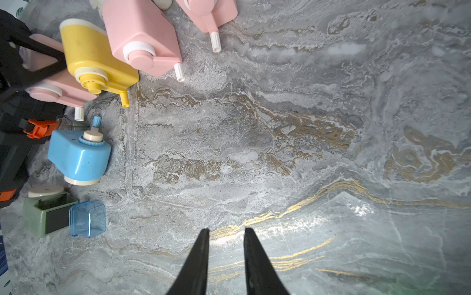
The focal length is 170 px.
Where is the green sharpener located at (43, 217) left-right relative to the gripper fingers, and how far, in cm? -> 32.8 cm left
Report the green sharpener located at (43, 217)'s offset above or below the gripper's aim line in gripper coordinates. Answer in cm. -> 14.9 cm down
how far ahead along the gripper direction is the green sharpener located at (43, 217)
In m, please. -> 0.141 m
